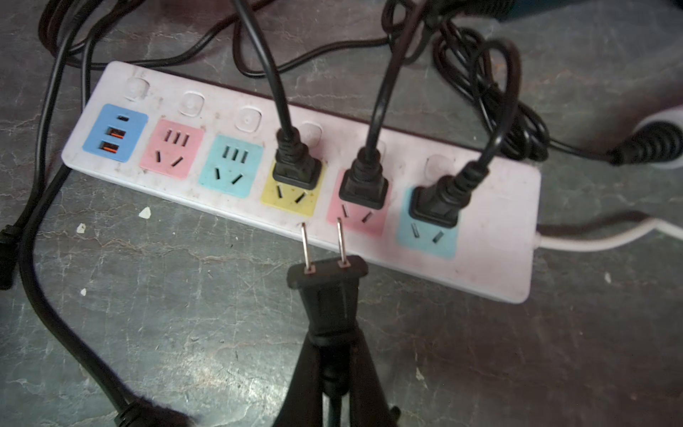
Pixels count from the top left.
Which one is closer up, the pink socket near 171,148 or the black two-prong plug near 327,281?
black two-prong plug

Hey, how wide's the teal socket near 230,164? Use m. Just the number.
0.034

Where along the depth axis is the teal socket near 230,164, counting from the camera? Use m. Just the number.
0.152

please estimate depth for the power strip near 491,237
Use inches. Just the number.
5.5

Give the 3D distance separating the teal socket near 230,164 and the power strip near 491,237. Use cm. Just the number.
16.3

